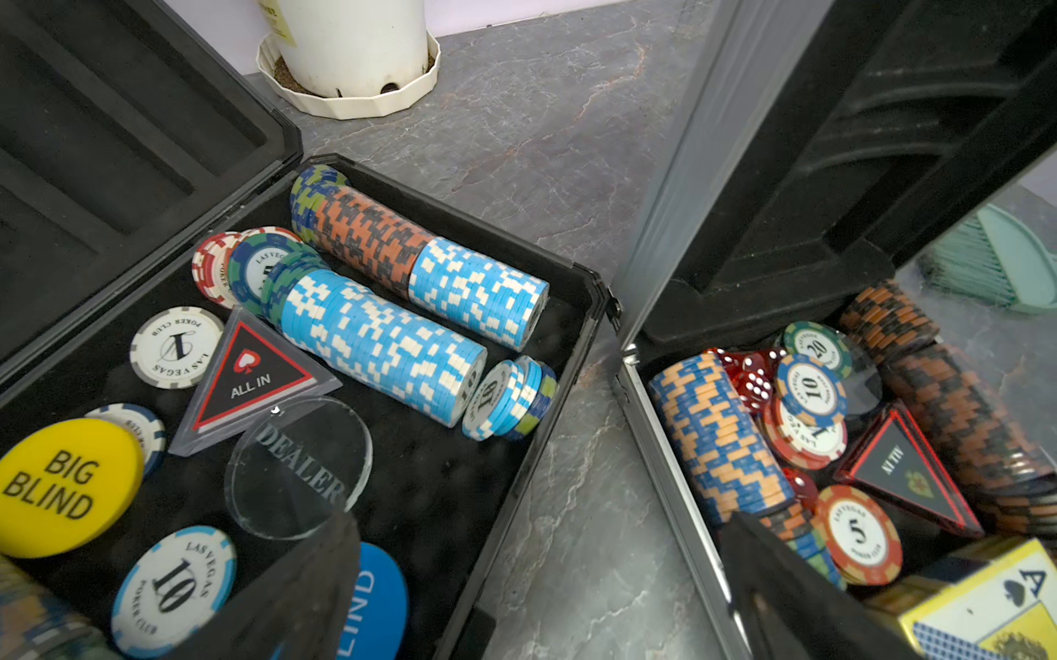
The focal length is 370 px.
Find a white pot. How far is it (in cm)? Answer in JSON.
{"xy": [350, 44], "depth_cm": 30.8}
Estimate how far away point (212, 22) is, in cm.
33.9
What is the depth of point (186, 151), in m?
0.21
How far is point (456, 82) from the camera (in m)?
0.38
